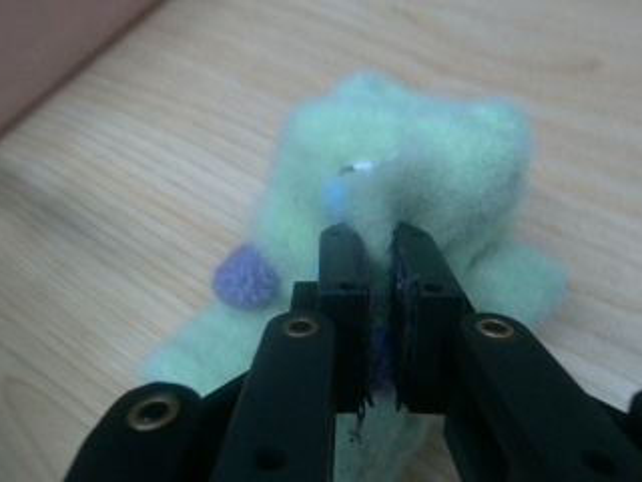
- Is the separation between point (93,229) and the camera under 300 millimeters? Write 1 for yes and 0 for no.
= 1
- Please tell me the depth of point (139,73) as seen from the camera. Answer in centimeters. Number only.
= 21.9
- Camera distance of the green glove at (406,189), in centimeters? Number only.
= 8.6
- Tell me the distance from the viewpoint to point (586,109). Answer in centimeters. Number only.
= 16.7
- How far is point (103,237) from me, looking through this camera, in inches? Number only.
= 6.7
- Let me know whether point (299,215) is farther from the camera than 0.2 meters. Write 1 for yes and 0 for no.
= 0
